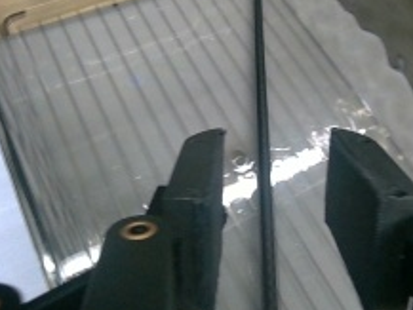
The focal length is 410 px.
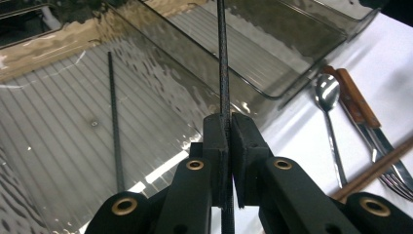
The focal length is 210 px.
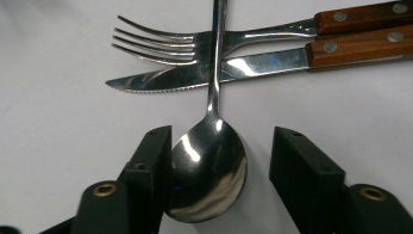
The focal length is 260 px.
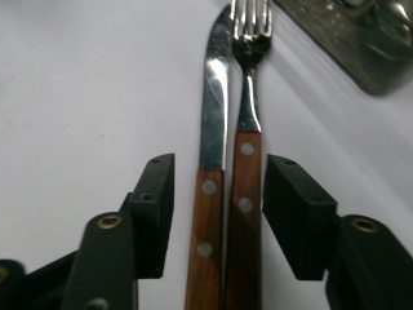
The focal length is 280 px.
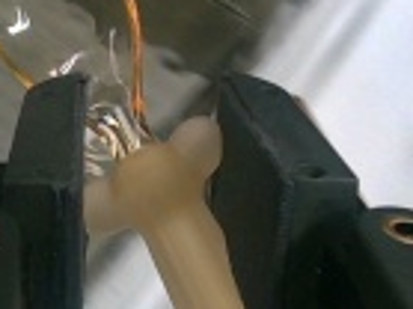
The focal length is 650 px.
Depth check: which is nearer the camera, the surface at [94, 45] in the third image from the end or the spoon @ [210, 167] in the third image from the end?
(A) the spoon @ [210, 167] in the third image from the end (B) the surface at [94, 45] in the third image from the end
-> A
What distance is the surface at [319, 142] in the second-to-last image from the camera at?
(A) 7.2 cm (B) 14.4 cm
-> B
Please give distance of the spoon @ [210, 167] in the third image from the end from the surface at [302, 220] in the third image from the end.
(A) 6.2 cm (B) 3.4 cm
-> B
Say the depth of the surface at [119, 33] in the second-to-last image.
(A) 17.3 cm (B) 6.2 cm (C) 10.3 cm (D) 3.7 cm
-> A
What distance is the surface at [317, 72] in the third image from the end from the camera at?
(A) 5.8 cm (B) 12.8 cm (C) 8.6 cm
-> B
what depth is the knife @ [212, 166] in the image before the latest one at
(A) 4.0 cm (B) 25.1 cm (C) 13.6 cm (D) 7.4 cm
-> C
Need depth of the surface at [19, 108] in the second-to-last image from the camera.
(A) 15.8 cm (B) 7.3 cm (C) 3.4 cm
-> A
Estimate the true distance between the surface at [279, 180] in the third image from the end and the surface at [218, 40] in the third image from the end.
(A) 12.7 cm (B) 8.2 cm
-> B
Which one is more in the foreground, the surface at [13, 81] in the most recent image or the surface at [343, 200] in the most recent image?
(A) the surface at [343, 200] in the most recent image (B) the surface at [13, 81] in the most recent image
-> A
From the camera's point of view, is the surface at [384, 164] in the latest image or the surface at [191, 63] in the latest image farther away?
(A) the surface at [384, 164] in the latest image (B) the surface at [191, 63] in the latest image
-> A
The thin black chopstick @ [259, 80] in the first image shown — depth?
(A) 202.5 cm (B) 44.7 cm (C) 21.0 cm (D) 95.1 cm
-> C
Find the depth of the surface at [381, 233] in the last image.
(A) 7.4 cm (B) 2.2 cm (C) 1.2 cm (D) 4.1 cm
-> A
